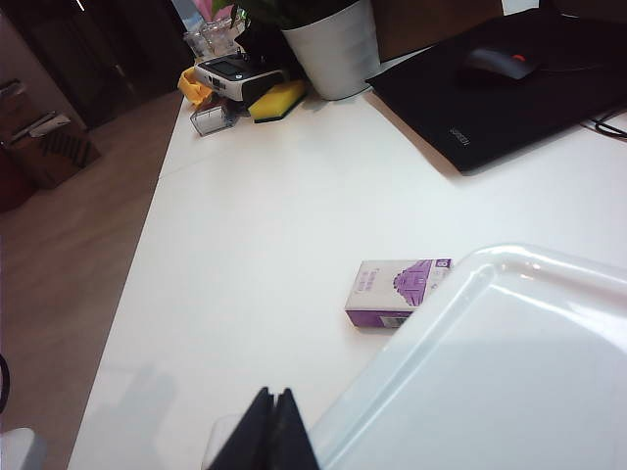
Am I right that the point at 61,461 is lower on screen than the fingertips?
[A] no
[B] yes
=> [B]
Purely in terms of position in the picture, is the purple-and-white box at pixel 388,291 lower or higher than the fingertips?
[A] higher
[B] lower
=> [A]
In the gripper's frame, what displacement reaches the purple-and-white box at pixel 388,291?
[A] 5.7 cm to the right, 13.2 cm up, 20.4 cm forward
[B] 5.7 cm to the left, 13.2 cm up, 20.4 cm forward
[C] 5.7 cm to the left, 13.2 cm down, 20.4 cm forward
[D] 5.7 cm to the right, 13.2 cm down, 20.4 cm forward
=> [D]
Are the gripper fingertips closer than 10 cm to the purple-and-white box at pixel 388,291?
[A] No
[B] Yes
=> [A]
